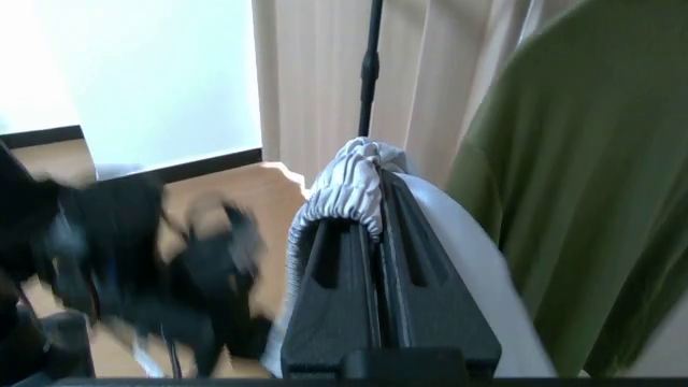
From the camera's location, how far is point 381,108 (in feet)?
2.89

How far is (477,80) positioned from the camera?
66.6cm

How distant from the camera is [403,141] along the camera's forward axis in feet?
2.98

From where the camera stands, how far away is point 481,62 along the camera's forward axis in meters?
0.65

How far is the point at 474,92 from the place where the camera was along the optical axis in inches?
26.82

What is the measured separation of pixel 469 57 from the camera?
0.64 metres

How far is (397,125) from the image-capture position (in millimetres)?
898

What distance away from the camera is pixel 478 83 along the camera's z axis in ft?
2.20

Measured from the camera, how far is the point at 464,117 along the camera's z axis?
70.8cm
